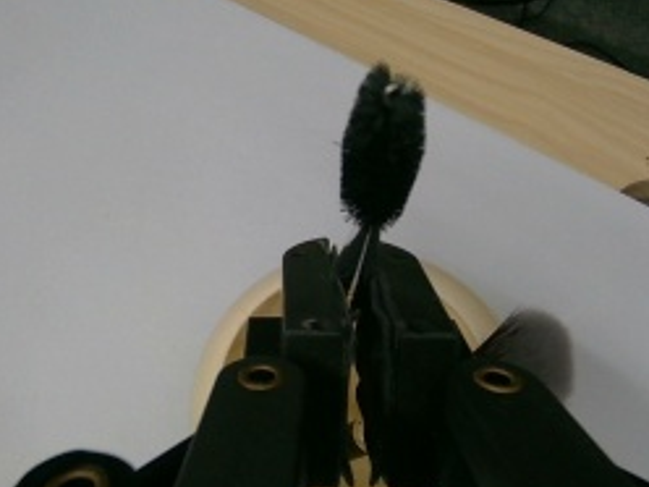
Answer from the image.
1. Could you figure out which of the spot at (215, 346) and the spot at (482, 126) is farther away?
The spot at (482, 126) is the more distant one.
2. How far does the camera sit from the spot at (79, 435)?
Looks like 10.5 in.
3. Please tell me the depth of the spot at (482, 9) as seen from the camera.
Roughly 55.9 in.
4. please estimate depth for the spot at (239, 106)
14.1 in or so.
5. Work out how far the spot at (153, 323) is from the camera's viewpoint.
It's roughly 11.5 in from the lens.
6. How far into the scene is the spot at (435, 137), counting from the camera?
It's about 12.8 in away.
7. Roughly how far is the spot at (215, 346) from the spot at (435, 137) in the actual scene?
Roughly 7.9 in.
